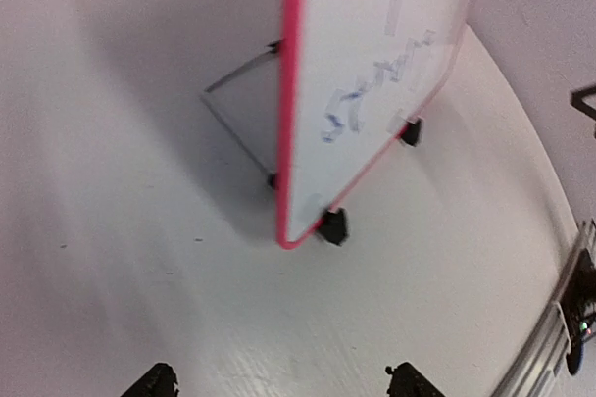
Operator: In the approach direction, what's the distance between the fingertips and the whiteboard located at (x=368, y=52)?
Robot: Close to 10.9 centimeters.
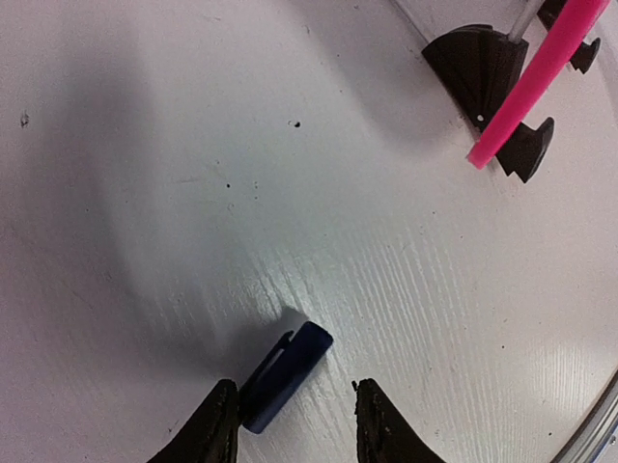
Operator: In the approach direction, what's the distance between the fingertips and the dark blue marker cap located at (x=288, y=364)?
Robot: Close to 1.1 centimeters.
